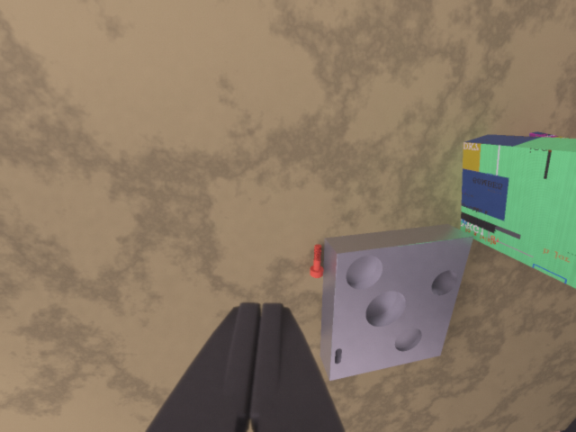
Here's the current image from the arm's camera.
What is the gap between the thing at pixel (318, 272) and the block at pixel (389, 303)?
About 0.003 meters.
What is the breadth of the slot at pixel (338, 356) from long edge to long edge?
About 0.008 meters.
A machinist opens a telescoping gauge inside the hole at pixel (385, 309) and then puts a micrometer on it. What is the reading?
About 0.051 meters.
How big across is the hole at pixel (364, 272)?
About 0.042 meters.
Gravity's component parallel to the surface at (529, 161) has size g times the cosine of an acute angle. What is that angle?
About 0°.
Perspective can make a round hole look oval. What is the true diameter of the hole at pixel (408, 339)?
About 0.038 meters.
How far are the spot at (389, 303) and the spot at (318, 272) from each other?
About 0.110 meters.
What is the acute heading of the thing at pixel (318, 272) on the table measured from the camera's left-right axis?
About 90°.
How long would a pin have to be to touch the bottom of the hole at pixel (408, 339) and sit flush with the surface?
About 0.005 meters.
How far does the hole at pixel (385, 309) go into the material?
About 0.017 meters.
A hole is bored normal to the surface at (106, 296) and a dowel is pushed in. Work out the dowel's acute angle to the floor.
About 90°.
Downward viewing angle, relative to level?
About 66°.
